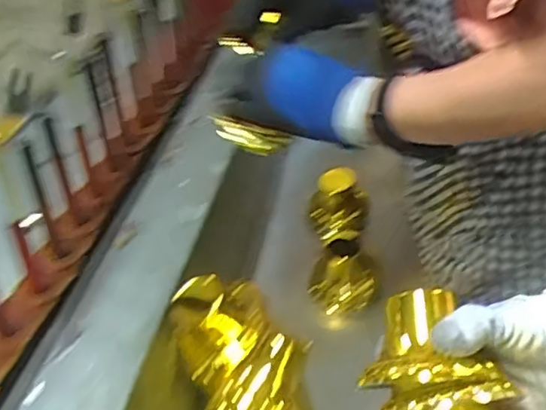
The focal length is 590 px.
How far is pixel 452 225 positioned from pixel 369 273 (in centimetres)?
13.4

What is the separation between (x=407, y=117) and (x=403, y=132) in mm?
23

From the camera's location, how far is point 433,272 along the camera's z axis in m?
0.735

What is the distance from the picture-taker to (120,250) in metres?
0.650

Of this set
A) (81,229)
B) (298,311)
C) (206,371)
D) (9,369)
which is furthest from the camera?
(298,311)

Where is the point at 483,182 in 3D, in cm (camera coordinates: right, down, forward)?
(22.5, -2.5, 63.0)

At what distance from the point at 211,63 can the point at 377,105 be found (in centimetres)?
43.5

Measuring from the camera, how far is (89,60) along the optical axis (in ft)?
2.141

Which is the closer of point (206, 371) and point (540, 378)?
point (540, 378)

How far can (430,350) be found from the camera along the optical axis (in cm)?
37.2

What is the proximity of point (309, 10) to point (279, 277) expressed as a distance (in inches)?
14.96

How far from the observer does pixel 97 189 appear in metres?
0.695

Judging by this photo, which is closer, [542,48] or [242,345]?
[542,48]

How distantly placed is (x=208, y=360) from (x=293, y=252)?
34.5cm

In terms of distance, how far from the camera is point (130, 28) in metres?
0.815

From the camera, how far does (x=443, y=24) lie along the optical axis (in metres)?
0.547

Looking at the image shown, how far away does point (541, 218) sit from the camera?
23.37 inches

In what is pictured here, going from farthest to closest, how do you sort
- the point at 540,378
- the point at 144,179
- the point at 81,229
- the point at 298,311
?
the point at 298,311
the point at 144,179
the point at 81,229
the point at 540,378

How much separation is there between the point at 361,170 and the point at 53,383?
0.640 m

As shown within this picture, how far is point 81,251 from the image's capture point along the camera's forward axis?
630mm

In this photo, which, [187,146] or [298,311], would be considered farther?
[298,311]

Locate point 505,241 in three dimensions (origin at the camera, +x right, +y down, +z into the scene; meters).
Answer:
(0.251, 0.039, 0.633)

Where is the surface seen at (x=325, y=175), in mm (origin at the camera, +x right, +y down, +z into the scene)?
(81, -44, 910)
